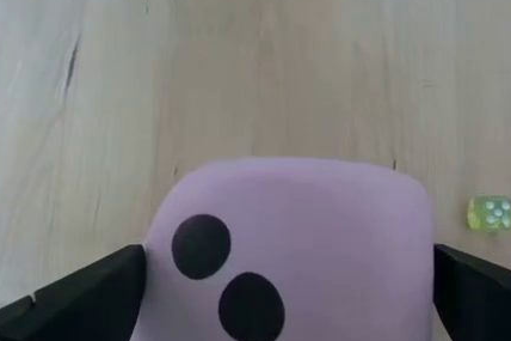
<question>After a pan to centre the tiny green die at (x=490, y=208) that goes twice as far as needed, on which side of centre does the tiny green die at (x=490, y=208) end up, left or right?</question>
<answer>left</answer>
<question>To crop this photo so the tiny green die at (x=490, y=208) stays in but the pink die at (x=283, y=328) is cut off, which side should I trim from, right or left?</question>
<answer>left</answer>
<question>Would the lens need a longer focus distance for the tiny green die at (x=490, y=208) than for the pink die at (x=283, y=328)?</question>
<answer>yes</answer>
